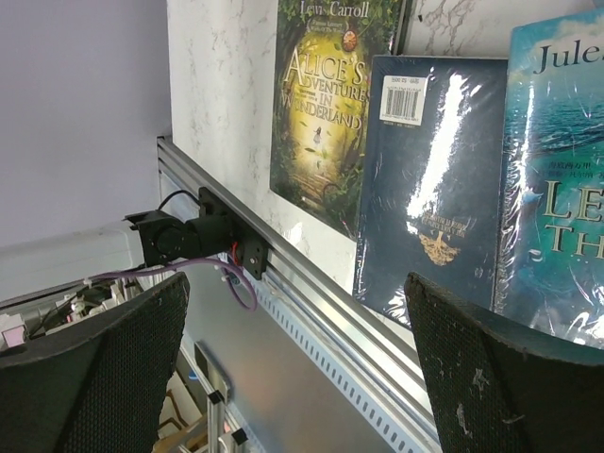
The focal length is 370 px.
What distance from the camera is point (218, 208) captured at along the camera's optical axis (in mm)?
593

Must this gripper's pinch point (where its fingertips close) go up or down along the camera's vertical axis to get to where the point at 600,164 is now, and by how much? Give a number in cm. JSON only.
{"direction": "up", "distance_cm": 5.1}

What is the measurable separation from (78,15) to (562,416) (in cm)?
75.7

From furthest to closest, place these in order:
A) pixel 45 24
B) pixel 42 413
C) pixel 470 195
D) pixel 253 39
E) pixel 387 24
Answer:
pixel 45 24
pixel 253 39
pixel 387 24
pixel 470 195
pixel 42 413

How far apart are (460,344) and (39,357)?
9.6cm

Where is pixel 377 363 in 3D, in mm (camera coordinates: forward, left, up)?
(401, -84, -149)

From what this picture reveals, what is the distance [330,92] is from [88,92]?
52.2 cm

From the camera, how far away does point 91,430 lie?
79 mm

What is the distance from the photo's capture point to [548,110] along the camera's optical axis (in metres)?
0.18

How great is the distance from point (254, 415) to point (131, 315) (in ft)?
2.35

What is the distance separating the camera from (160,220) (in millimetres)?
487

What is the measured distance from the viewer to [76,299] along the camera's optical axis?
1.32m

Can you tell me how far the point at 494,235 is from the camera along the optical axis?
0.793 ft

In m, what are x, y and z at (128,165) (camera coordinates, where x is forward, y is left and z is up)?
(0.760, 0.354, 0.128)

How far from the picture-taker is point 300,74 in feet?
1.19

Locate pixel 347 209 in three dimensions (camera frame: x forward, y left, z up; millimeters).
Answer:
(359, -46, 17)

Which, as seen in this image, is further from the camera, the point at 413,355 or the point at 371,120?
the point at 413,355

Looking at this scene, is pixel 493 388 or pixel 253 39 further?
pixel 253 39

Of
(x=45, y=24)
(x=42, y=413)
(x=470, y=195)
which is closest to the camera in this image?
(x=42, y=413)

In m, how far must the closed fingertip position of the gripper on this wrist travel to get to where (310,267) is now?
0.31

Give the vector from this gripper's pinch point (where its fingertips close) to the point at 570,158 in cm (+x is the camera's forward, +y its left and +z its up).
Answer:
(3.2, -13.6, 5.5)

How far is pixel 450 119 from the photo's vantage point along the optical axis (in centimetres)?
24.4

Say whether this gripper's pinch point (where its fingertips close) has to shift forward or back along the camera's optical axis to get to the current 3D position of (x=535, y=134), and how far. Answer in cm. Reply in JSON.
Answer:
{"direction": "forward", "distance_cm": 4.2}

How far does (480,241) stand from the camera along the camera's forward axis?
0.824 ft

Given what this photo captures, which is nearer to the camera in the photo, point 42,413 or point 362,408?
point 42,413

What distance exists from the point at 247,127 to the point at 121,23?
35.1 centimetres

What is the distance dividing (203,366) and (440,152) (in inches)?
30.83
